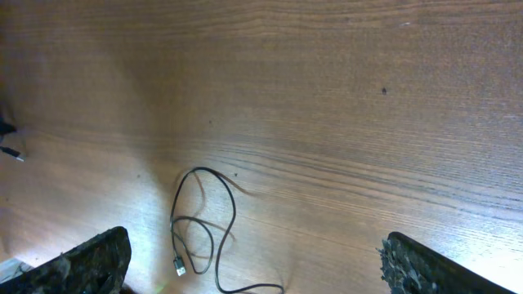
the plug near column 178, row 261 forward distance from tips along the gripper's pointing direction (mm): 246
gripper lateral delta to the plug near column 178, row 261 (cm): left 13.5
